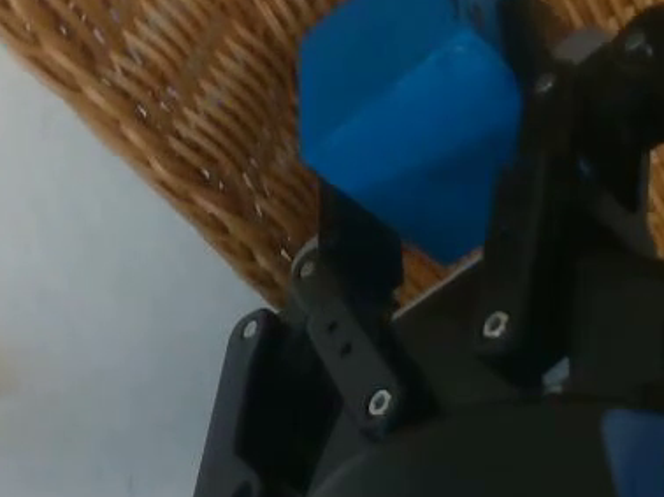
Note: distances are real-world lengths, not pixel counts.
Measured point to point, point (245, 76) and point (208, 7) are 2 cm apart.
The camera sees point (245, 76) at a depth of 29 cm.
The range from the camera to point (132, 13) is 27 cm.
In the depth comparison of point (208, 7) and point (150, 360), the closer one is point (208, 7).
